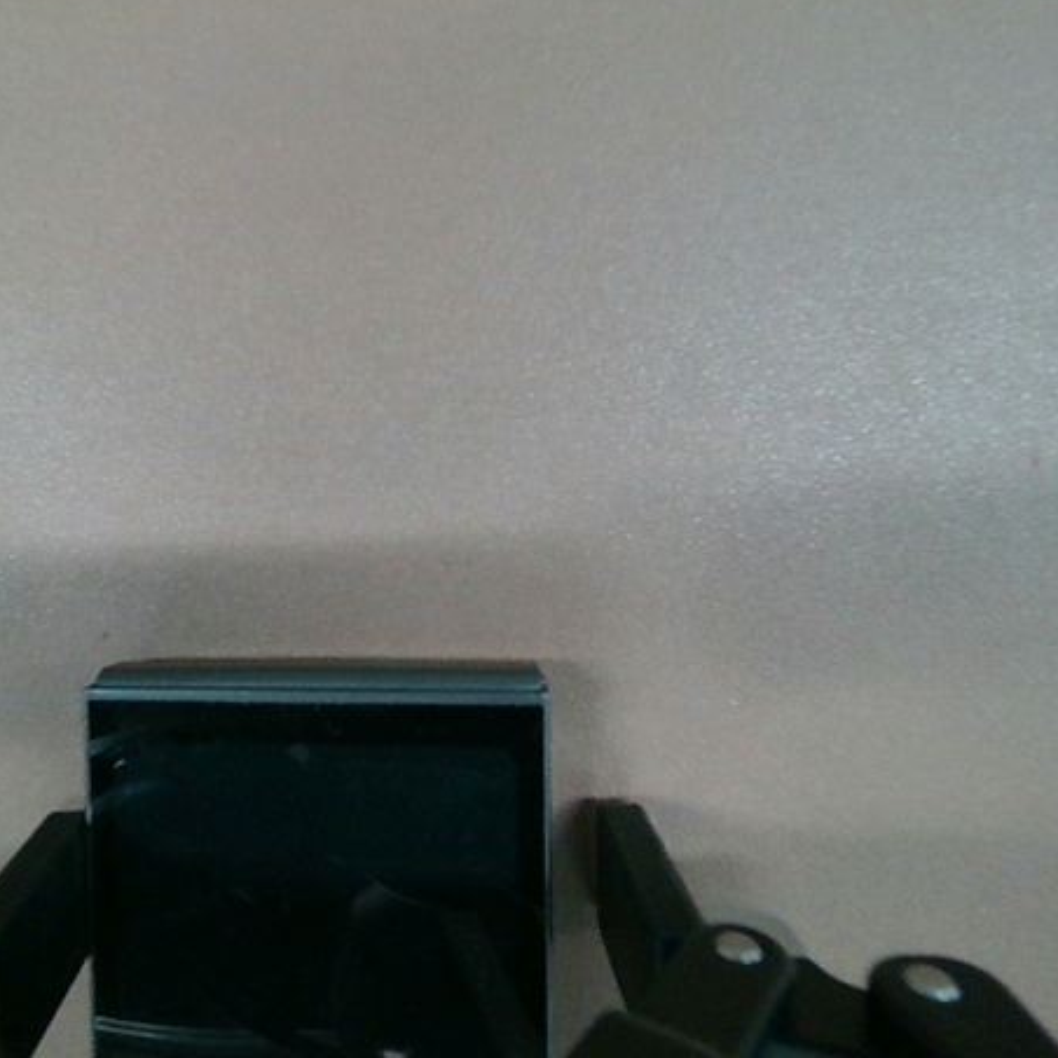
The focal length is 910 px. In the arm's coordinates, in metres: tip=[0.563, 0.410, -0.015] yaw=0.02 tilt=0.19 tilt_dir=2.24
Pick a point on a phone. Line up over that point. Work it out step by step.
Phone: at (314, 860)
Where the gripper would land: (348, 829)
Gap right in the picture ≈ 0.000 m
Gap up in the picture ≈ 0.005 m, ignoring height (the point only appears below the landing spot because of the viewpoint)
Picture right, in the arm's axes = (cos(yaw), sin(yaw)) = (cos(0.02), sin(0.02)) = (1.000, 0.020)
Picture up, in the arm's axes = (-sin(yaw), cos(yaw)) = (-0.020, 1.000)
Move = gap right * picture right + gap up * picture up = 0.000 * (1.000, 0.020) + 0.005 * (-0.020, 1.000) = (0.000, 0.005) m
Goal = tip + move = (0.563, 0.410) + (0.000, 0.005) = (0.563, 0.415) m
Distance to move = sqrt(0.000^2 + 0.005^2) = 0.005 m
Already lined up (within 0.02 m)? 0.005 < 0.02, so yes
